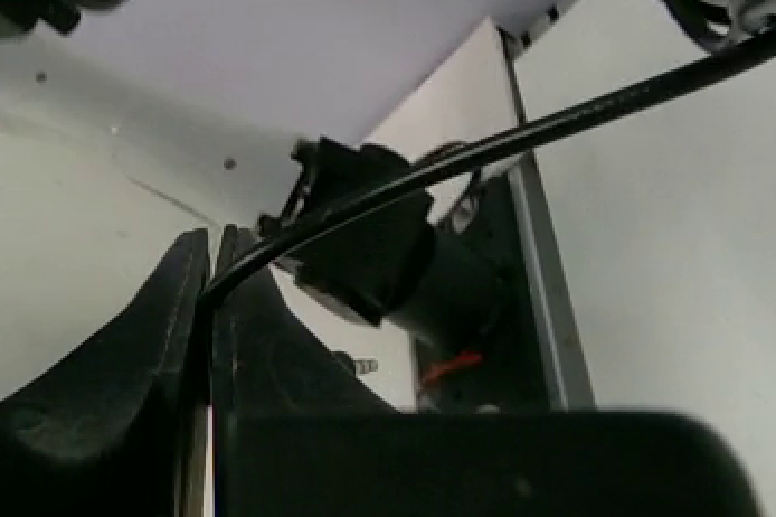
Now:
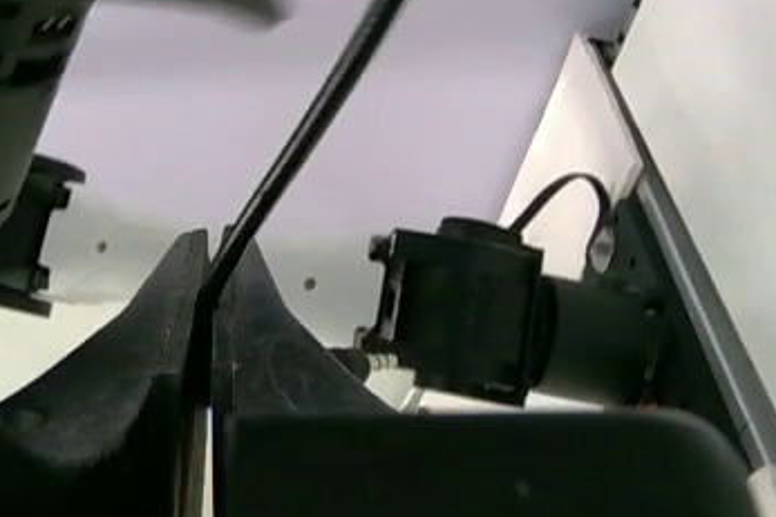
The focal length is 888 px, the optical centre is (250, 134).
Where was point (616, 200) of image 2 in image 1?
[487, 176]
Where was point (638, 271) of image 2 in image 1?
[495, 242]
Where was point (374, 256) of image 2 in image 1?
[296, 155]
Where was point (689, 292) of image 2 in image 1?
[536, 274]
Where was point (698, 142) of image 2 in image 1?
[584, 155]
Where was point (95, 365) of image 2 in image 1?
on the gripper
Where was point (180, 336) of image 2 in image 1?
on the gripper
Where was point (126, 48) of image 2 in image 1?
out of view
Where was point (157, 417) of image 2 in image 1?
on the gripper
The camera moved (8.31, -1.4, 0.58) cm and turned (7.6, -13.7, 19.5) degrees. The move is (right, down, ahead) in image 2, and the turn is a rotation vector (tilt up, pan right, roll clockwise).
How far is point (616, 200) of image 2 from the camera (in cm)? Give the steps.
Match in image 1: (487, 176)
Lens distortion: small
With the camera's turn undone = (487, 176) rotated by (-7.6, 13.7, -19.5) degrees = (756, 174)
Parallax in x = 756 - 616 = 140 px
Pixels from centre = 756 - 250 = 506 px
Depth = (focal length × move right - pixels from centre × move ahead) / parallax = (888 × 8.31 - 506 × 0.58) / 140 = (7379.28 - 293.48) / 140 = 7085.8 / 140 = 50.6 cm
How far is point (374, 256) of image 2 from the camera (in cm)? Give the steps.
Match in image 1: (296, 155)
Lens distortion: small
With the camera's turn undone = (296, 155) rotated by (-7.6, 13.7, -19.5) degrees = (539, 221)
Parallax in x = 539 - 374 = 165 px
Pixels from centre = 539 - 250 = 289 px
Depth = (focal length × move right - pixels from centre × move ahead) / parallax = (888 × 8.31 - 289 × 0.58) / 165 = (7379.28 - 167.62) / 165 = 7211.66 / 165 = 43.7 cm
